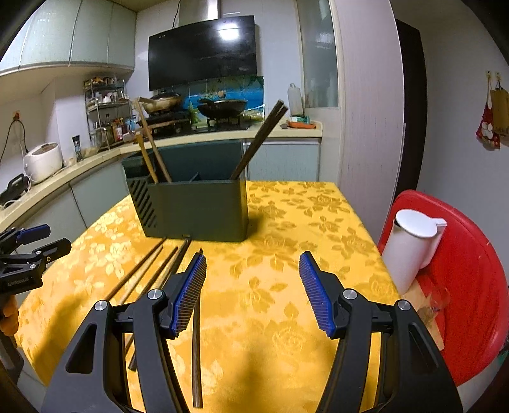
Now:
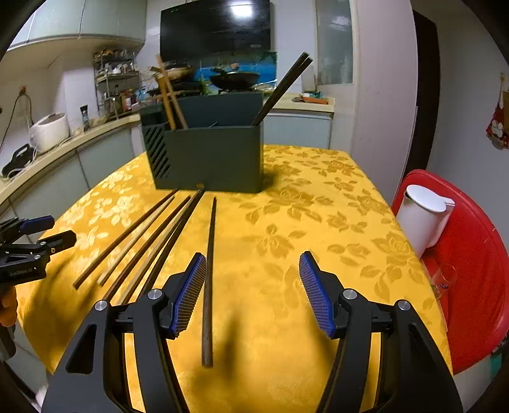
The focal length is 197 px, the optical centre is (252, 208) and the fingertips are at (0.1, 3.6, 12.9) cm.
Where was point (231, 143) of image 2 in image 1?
[212, 197]
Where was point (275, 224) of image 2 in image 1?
[257, 276]
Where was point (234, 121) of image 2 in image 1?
[215, 172]
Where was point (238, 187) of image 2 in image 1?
[223, 237]
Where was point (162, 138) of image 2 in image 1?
[146, 190]
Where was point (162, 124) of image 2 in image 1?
[145, 177]
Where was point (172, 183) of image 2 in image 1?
[160, 233]
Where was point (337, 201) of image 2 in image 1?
[321, 245]
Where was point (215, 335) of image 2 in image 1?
[204, 382]
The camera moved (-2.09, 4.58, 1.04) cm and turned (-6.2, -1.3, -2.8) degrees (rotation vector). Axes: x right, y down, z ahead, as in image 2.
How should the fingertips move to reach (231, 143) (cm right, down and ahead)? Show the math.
Same point in image 1: (212, 197)
Lens distortion: too large to triangulate
Estimated depth ≈ 27.8 cm
Right of the camera ≈ -3.1 cm
Down from the camera ≈ -9.7 cm
Offset = (right, down, depth) - fingertips = (-3.1, -9.7, 27.8) - (0.1, 3.6, 12.9) = (-3.2, -13.3, 14.9) cm
Between the fingers? no
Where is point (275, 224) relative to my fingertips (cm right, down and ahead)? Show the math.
Same point in image 1: (257, 276)
Lens distortion: too large to triangulate
Estimated depth ≈ 25.9 cm
Right of the camera = (x - centre x) × depth / focal length = (275 - 252) × 25.9 / 197 = 3.0 cm
Down from the camera = (y - centre y) × depth / focal length = (224 - 208) × 25.9 / 197 = 2.1 cm
Offset = (right, down, depth) - fingertips = (3.0, 2.1, 25.9) - (0.1, 3.6, 12.9) = (2.9, -1.5, 13.0) cm
Between the fingers? no
